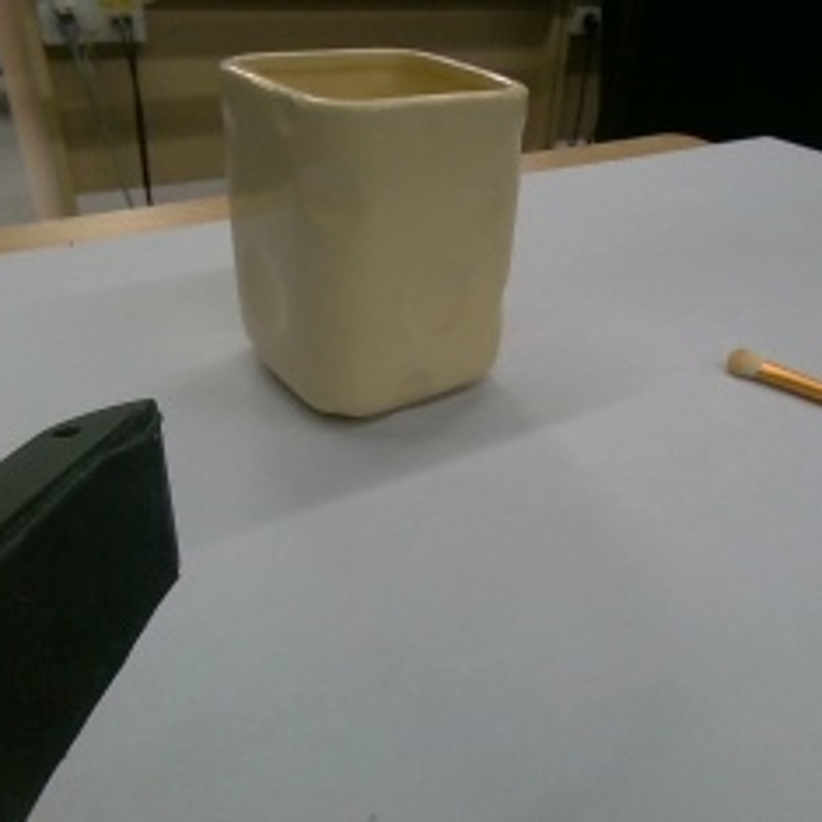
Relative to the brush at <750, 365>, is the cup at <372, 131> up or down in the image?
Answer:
up
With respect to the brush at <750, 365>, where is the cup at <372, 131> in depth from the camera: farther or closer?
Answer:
closer
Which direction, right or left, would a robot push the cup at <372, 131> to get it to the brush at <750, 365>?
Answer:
right
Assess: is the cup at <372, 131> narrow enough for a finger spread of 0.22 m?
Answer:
yep
